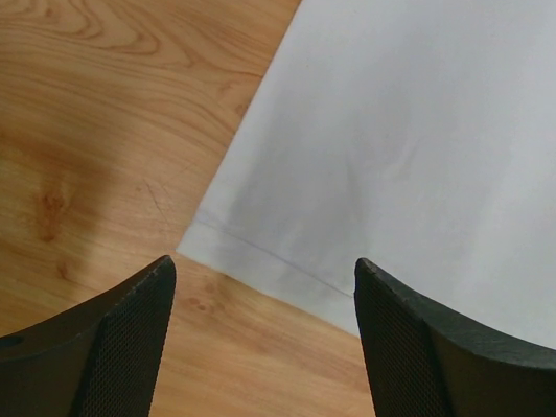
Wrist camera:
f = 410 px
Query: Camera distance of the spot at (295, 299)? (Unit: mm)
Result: 213 millimeters
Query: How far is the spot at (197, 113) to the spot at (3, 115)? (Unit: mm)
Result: 99 millimeters
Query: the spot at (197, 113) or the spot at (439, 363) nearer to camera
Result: the spot at (439, 363)
